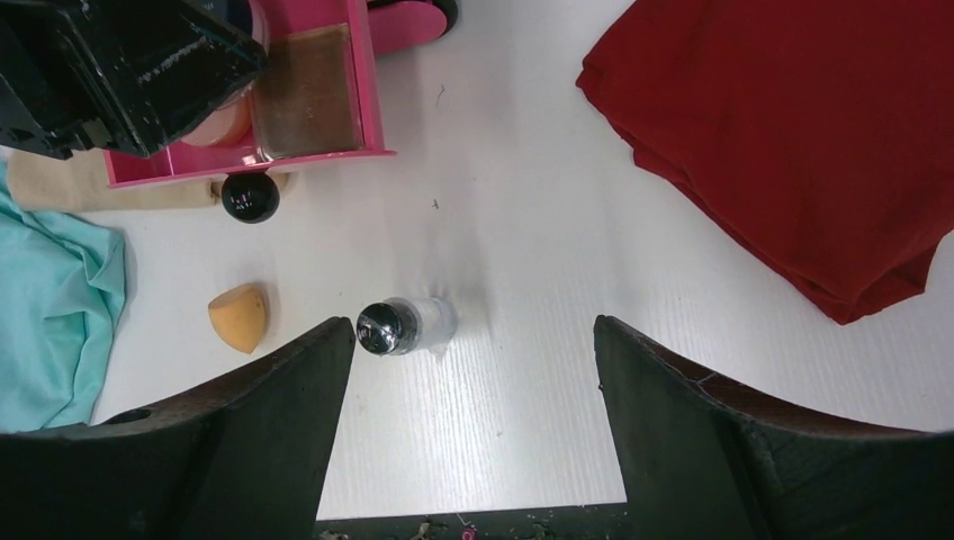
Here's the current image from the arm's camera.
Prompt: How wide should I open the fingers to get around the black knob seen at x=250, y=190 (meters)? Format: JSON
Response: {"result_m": 0.030}

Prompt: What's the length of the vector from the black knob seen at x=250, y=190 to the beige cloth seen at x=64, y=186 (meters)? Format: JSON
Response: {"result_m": 0.317}

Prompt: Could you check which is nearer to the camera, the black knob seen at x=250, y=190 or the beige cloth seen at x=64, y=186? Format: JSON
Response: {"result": "black knob"}

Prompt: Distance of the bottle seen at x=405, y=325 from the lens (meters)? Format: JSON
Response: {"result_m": 0.274}

